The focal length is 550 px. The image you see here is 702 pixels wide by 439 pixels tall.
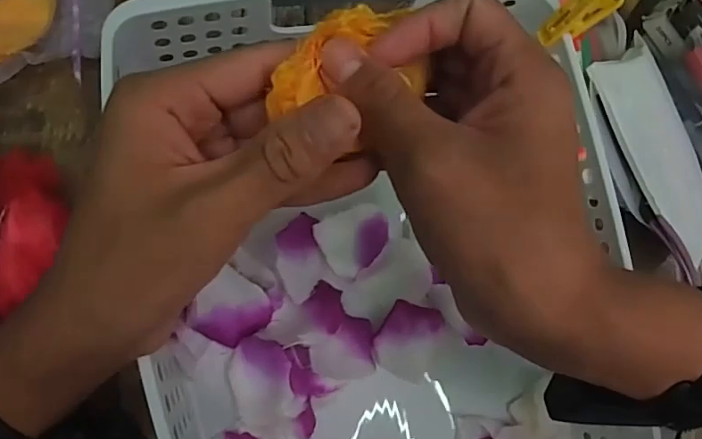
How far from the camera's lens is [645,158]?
1.123ft

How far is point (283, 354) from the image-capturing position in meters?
0.281

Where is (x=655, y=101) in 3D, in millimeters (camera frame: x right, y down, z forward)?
(220, -85, 349)

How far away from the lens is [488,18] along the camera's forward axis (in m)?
0.183

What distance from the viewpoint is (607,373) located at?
18.4 cm

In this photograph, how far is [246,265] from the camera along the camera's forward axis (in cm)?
30.3

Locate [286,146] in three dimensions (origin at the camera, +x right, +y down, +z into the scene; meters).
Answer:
(-0.020, -0.022, 0.167)

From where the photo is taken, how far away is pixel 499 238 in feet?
0.538

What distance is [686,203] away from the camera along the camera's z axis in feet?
1.158

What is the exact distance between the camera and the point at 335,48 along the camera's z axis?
0.191 m

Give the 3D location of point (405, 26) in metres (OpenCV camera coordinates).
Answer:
(0.019, -0.069, 0.189)

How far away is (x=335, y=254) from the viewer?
31.5 cm
